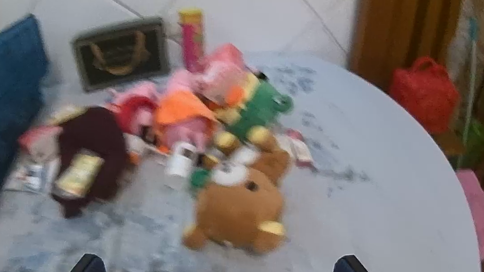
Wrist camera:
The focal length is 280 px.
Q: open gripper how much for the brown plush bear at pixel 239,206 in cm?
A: 11.5 centimeters.
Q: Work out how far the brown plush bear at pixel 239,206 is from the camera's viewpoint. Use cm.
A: 33.8 centimeters.
